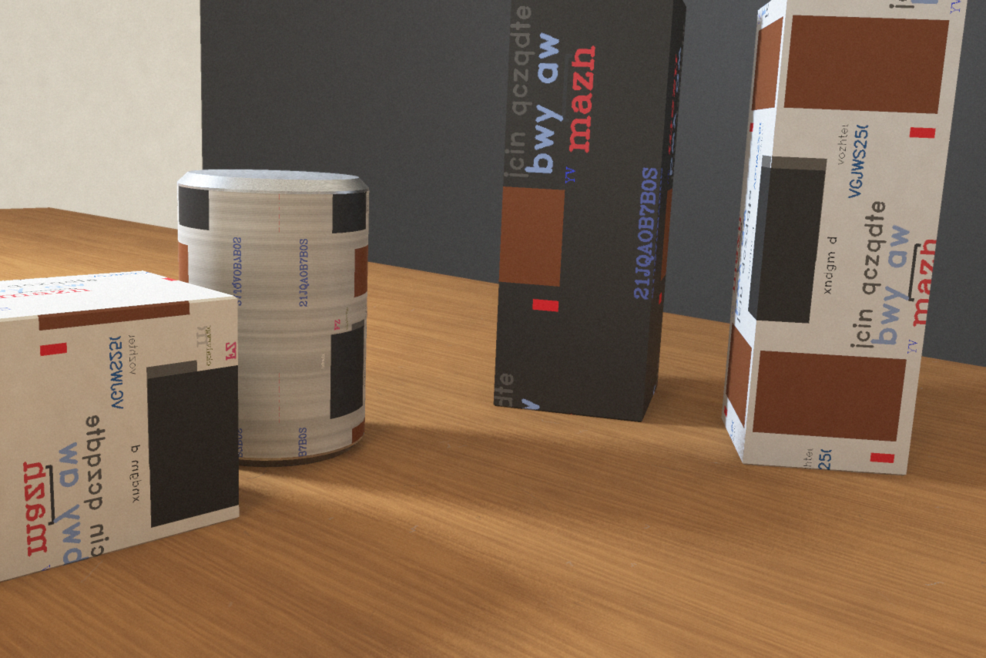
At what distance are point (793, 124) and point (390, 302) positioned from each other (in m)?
0.422

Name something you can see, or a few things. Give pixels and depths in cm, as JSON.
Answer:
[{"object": "box", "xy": [839, 229], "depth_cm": 39.3}]

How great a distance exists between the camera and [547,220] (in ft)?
1.519

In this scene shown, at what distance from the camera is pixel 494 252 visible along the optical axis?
1.197 m

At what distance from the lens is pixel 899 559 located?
32.6cm

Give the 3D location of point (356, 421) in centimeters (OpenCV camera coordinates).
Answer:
(-5.5, 3.7, 40.6)

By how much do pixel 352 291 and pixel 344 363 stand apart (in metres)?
0.028

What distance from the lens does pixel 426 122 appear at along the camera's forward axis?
4.077 ft

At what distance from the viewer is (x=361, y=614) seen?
0.275m

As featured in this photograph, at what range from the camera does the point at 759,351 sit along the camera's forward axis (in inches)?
15.94

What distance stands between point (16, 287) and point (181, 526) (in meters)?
0.092

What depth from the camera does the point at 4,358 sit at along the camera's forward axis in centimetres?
27.3

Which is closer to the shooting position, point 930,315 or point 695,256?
point 930,315

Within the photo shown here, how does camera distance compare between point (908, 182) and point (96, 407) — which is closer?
point (96, 407)

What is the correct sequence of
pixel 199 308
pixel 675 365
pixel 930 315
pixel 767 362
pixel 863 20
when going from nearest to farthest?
pixel 199 308 < pixel 863 20 < pixel 767 362 < pixel 675 365 < pixel 930 315

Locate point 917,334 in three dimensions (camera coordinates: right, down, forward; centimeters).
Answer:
(16.8, 0.2, 39.8)

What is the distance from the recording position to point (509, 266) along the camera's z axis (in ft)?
1.547

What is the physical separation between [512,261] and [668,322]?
0.281 metres
